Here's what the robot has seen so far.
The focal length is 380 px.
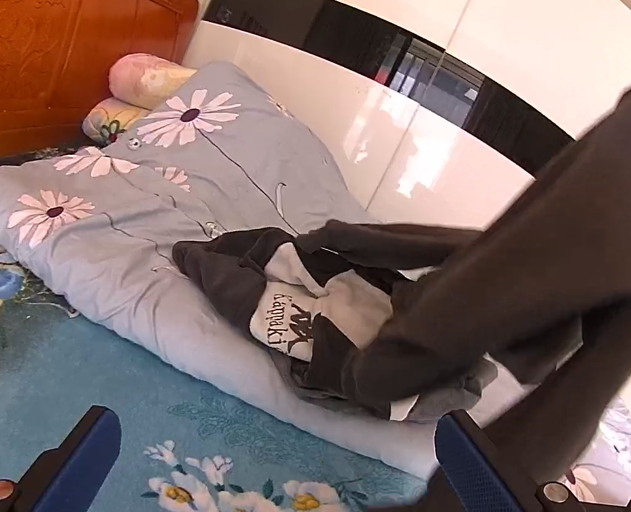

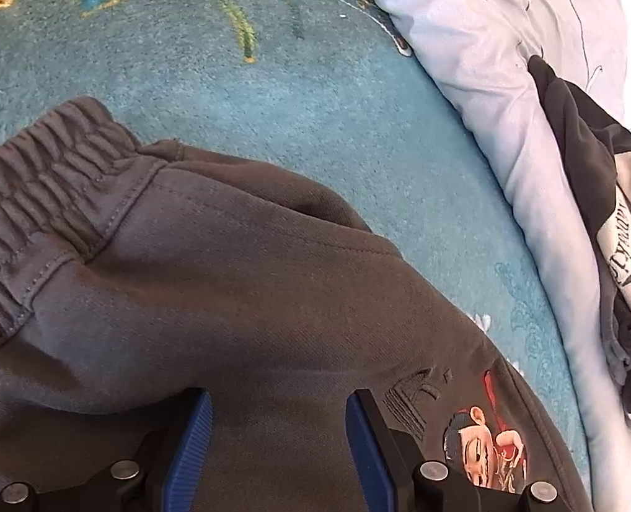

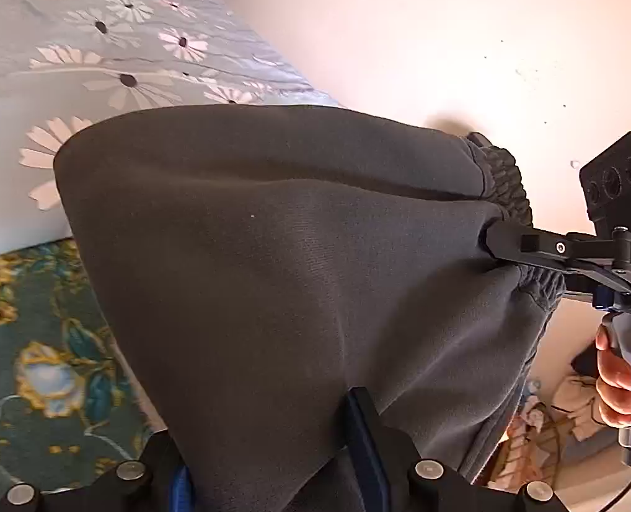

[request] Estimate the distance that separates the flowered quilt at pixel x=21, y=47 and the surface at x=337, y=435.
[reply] ~849mm
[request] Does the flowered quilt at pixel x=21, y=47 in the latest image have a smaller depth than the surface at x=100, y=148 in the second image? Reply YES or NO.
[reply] NO
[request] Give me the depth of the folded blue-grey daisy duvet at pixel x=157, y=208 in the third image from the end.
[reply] ~602mm
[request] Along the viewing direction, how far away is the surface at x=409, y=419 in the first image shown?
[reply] ~448mm
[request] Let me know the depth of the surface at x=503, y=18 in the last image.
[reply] ~1490mm
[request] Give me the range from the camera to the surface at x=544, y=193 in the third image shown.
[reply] ~1578mm
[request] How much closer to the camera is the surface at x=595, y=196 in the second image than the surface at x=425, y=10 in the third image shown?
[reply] 1453mm
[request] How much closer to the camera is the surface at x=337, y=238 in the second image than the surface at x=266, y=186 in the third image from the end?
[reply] 761mm
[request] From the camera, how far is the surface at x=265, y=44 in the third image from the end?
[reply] ~1512mm
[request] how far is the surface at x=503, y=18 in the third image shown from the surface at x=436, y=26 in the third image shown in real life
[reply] ~385mm
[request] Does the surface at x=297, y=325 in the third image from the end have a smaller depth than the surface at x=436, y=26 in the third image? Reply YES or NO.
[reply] YES
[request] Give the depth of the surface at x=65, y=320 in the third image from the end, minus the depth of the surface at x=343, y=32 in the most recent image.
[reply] -1708mm
